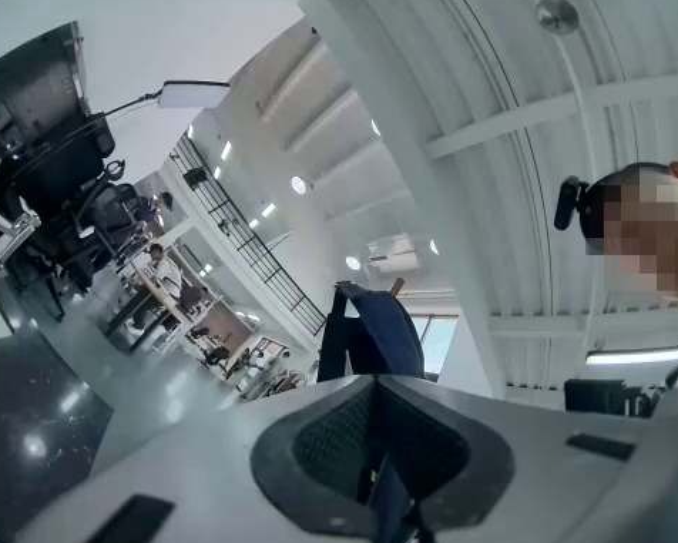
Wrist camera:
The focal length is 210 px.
(1) What's the distance to the point at x=261, y=228 from the camera position?
A) 7.12 metres B) 4.24 metres
Solution: A
(2) What's the distance to the point at x=395, y=204 from the camera position?
A) 2.48 metres B) 11.75 metres C) 25.60 metres D) 5.39 metres
Solution: D
(3) What's the distance to the point at x=453, y=384 from the camera position?
A) 7.15 metres B) 3.45 metres C) 14.81 metres D) 1.67 metres
Solution: B
(4) What's the distance to the point at x=520, y=384 from the camera position?
A) 2.53 metres B) 4.69 metres
Solution: A
(5) What's the distance to the point at x=376, y=166 from the camera position?
A) 23.69 metres B) 2.38 metres C) 5.13 metres D) 11.02 metres
Solution: C
